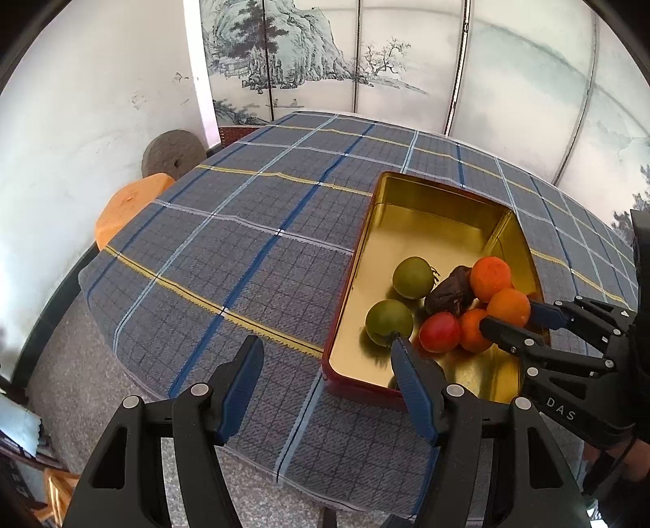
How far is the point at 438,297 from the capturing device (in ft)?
0.60

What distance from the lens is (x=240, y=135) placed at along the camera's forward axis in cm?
138.7

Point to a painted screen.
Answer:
(365, 61)

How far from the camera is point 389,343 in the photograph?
171mm

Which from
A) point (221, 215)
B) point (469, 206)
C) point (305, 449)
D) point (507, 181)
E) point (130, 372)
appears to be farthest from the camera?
point (507, 181)

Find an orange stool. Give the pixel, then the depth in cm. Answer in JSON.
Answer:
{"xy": [126, 207], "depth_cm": 58.9}

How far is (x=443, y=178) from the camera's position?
0.36 meters

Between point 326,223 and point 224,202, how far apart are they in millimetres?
148

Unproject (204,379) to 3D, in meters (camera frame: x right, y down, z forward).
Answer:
(-0.097, 0.083, 0.170)

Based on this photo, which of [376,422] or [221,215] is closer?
[376,422]

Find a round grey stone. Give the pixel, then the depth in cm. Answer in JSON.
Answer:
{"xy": [172, 152], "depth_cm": 115.8}

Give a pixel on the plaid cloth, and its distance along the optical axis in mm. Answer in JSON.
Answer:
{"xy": [243, 227], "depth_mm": 276}

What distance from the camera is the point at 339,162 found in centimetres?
37.4

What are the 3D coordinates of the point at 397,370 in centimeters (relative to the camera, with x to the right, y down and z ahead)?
(3.2, 4.3, 10.3)

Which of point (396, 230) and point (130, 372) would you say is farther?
point (396, 230)

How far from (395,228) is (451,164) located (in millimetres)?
250

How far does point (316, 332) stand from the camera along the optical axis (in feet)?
0.65

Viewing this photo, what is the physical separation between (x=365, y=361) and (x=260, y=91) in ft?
4.86

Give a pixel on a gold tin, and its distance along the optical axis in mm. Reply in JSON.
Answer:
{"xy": [443, 195], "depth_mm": 263}

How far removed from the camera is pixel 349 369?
17.9cm

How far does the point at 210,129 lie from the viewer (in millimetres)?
1395

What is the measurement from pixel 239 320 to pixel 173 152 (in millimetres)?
1494
